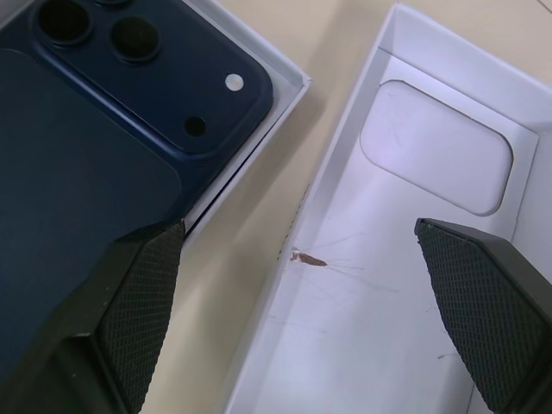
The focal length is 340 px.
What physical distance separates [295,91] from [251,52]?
0.081 ft

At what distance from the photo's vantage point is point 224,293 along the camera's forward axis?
14.9cm

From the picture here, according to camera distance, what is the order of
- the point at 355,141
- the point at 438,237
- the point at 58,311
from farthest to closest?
the point at 355,141, the point at 438,237, the point at 58,311

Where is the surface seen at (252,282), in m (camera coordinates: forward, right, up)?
(0.153, -0.009, -0.034)

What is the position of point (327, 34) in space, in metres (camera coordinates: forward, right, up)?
(0.183, 0.030, 0.093)

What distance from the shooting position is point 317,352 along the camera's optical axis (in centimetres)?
15.6

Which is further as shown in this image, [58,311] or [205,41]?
[205,41]

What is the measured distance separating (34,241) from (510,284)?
122 mm

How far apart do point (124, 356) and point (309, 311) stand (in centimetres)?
10.7

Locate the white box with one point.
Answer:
(278, 105)

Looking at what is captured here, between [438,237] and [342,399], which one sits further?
[342,399]

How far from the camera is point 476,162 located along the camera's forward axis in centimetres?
19.4

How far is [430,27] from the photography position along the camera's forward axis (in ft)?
0.553

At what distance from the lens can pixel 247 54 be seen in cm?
13.5

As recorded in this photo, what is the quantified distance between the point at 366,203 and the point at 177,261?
0.112 meters

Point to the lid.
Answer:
[405,285]

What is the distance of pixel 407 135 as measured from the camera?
188 millimetres

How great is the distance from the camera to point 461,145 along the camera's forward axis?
19.4 centimetres

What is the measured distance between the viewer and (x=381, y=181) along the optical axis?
179 millimetres
